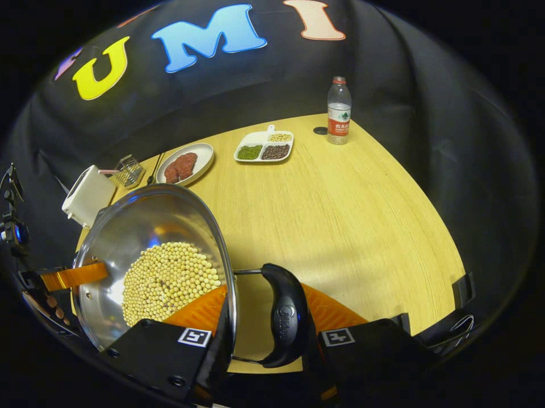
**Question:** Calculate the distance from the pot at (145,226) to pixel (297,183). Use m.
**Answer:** 0.315 metres

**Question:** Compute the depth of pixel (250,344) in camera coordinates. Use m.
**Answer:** Estimated at 0.198 metres.

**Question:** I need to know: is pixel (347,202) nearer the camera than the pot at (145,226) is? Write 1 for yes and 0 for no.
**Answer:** 0

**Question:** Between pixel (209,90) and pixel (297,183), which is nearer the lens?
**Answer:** It's pixel (297,183).

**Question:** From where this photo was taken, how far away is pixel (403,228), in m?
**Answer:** It's roughly 0.278 metres from the lens.

